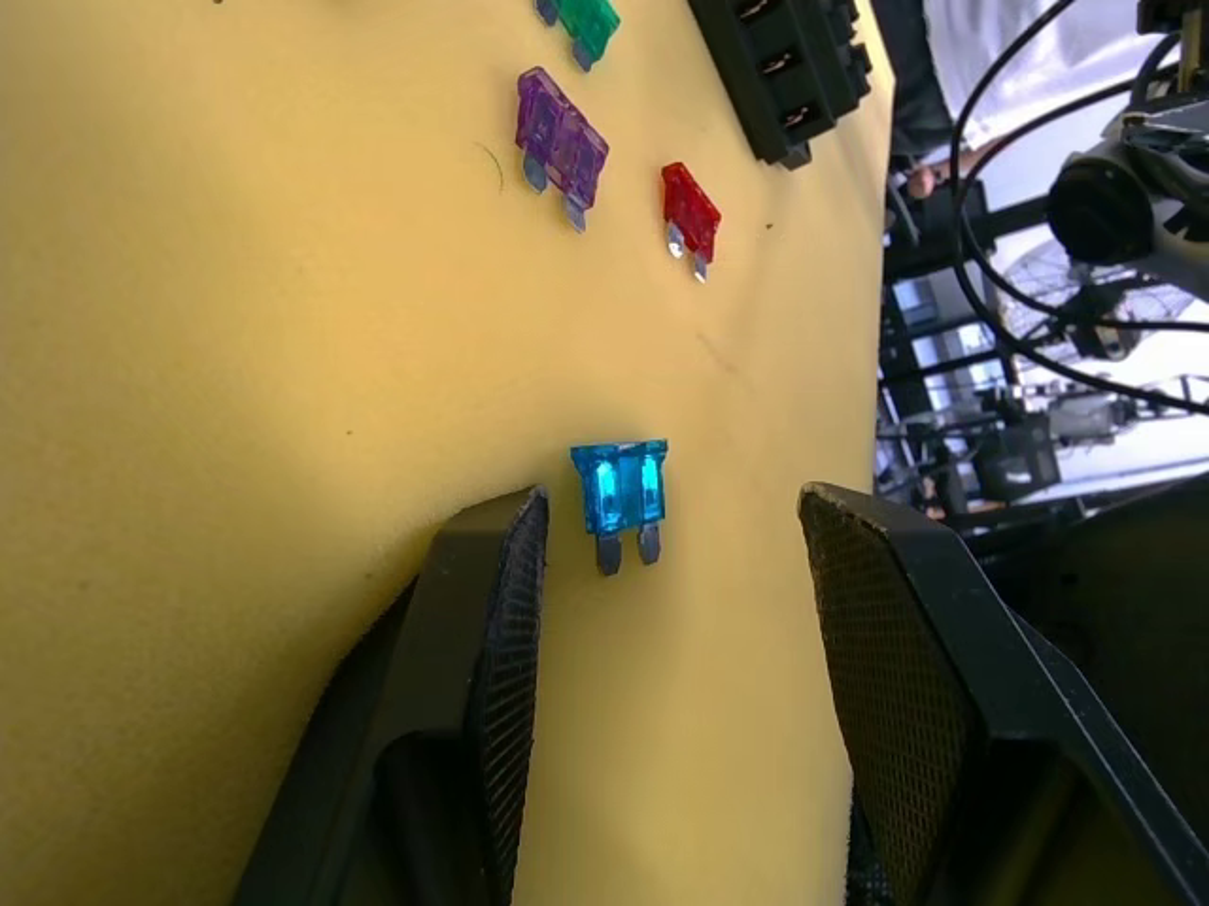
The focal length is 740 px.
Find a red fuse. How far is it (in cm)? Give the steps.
Position in the image: (690, 216)
Edge pixels: (690, 173), (694, 268)
Apparent size = √((694 - 690)² + (268 - 173)²) = 95 px
Real size ≈ 1.9 cm
Depth = focal length · real size / apparent size = 740 · 1.9 / 95 = 14.8 cm
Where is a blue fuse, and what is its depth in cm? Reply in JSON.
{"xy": [618, 472], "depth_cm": 10.0}
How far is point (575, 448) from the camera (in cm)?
9.9
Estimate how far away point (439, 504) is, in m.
0.082
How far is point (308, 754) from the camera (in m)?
0.060
